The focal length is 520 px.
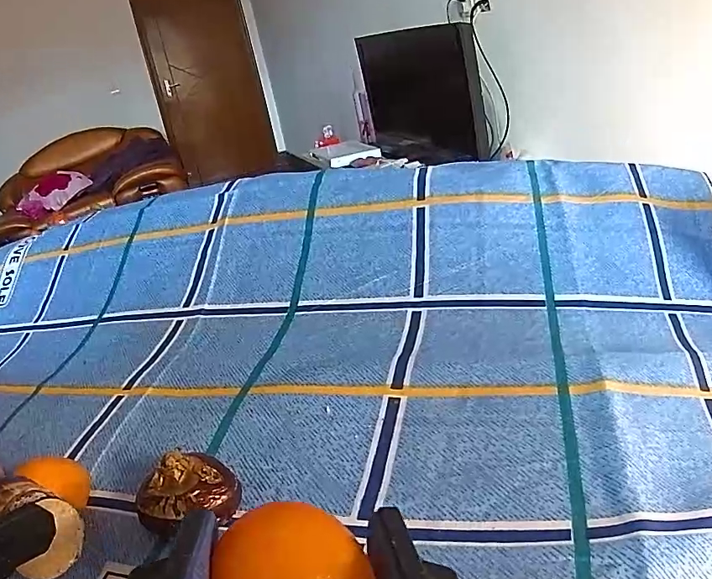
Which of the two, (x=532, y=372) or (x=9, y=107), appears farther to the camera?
(x=9, y=107)

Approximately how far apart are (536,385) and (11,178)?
4.162m

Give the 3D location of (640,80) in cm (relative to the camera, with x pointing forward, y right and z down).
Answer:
(104.5, 69.2, -53.4)

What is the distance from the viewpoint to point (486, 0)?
1.448 metres

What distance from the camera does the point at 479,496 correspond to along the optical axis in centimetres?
17.6

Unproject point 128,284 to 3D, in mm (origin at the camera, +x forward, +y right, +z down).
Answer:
(373, -175, -8)

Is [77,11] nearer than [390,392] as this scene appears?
No

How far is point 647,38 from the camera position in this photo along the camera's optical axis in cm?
96.8

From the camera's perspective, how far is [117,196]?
2997 mm

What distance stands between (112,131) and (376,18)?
7.804ft

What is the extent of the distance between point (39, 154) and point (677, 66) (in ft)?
12.930

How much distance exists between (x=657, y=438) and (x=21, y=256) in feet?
1.735

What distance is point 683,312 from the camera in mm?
265

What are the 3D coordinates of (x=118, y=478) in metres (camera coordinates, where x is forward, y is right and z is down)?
(0.209, -0.109, 0.085)

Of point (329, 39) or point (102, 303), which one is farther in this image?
point (329, 39)

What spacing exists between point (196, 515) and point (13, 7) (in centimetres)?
467.9

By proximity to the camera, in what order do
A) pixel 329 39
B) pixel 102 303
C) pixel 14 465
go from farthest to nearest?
pixel 329 39, pixel 102 303, pixel 14 465

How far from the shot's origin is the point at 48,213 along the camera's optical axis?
299.7 cm

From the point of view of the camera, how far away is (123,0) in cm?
349.2

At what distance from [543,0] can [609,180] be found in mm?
1231

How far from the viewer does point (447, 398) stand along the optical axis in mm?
230

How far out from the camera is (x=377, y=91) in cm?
200.6

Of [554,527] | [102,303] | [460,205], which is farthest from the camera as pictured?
[102,303]
